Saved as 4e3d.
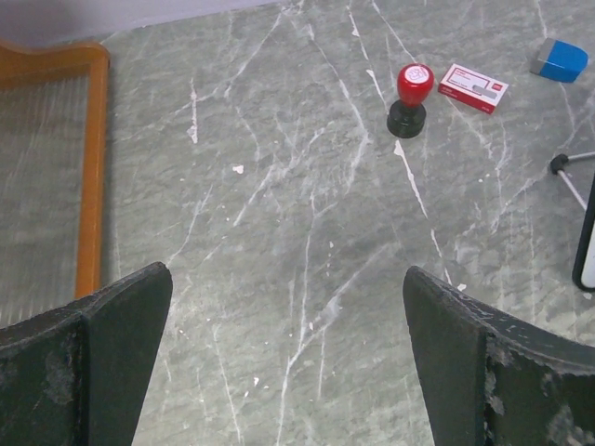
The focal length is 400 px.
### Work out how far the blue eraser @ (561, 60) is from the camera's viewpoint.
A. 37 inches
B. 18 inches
B

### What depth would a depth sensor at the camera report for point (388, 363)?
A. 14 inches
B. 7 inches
A

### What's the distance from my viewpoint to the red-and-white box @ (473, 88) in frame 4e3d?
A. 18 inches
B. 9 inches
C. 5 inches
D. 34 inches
A

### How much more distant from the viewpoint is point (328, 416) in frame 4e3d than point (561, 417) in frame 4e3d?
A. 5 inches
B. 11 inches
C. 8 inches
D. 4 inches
B

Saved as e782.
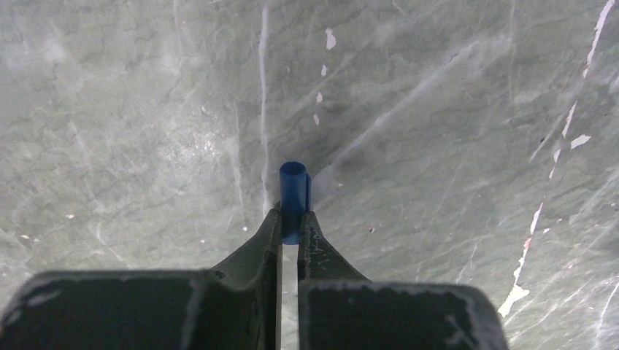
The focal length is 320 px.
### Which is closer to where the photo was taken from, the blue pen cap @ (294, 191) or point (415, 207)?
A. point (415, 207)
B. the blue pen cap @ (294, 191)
B

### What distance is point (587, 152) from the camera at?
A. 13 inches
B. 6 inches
B

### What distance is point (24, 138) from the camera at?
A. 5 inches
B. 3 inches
A

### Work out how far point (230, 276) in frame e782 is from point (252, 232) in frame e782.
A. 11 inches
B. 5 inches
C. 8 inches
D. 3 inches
D

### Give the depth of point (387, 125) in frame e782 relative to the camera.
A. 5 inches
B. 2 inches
A

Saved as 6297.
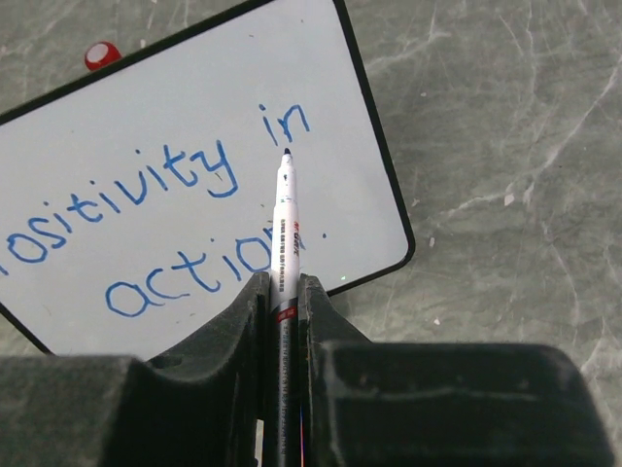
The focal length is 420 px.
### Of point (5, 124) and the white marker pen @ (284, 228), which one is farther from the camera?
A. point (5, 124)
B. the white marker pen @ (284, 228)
A

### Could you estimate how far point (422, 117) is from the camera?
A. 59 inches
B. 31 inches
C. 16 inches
C

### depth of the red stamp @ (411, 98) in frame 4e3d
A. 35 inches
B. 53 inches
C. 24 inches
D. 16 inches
D

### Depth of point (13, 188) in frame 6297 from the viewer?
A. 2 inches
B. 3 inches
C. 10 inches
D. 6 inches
C

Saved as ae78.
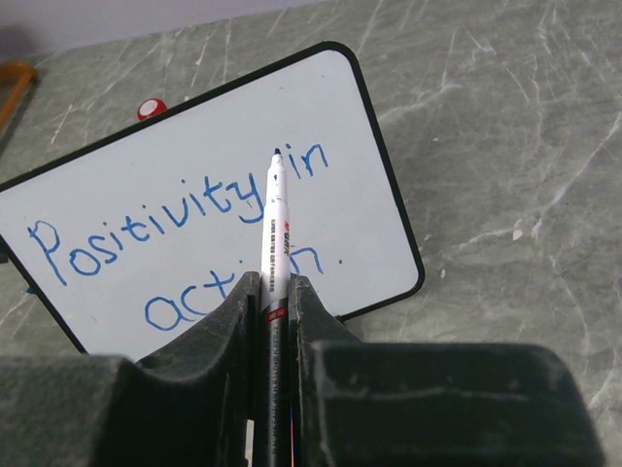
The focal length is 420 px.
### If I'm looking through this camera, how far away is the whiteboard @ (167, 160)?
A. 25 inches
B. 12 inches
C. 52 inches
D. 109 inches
B

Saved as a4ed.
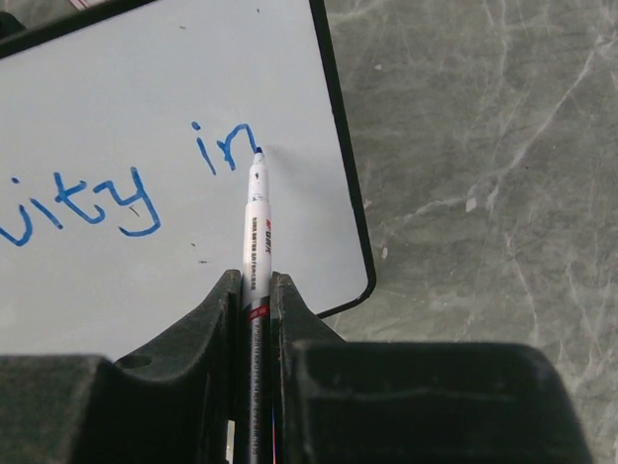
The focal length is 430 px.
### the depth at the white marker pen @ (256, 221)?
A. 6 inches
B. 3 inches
A

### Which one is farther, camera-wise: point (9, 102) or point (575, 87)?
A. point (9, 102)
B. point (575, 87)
B

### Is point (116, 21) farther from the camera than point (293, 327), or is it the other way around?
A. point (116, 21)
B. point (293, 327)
A

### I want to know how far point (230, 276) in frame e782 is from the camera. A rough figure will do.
3 inches

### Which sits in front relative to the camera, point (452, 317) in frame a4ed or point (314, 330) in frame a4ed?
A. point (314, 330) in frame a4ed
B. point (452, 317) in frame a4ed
A

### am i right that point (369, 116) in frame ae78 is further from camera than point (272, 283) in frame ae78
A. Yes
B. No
A

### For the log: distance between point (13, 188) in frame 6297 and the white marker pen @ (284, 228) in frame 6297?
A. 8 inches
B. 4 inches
A

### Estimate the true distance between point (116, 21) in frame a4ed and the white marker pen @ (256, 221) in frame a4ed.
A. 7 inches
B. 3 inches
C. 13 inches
B

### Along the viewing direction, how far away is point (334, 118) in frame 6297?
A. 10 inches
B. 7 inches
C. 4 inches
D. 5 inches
A

